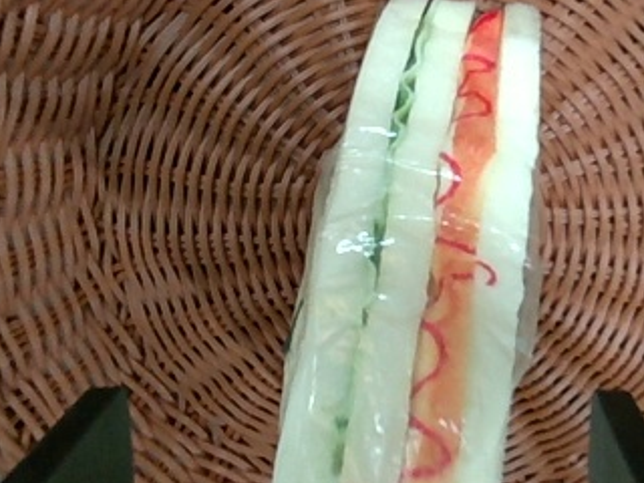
Distance from the jaw tips to the basket at <115, 166> along the approach axis?
Still 105 millimetres.
Gripper-to-basket at <115, 166> alignment offset, please.
91 millimetres to the left and 31 millimetres up.
